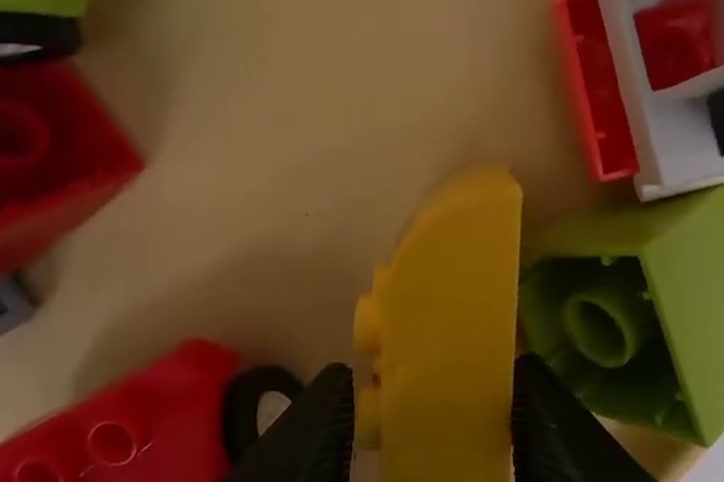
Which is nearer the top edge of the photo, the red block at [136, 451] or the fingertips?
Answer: the fingertips
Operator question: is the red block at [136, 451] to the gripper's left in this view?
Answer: yes
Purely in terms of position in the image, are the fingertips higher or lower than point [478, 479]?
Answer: higher
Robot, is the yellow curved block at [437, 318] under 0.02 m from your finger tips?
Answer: no
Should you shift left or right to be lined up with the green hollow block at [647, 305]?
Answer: right
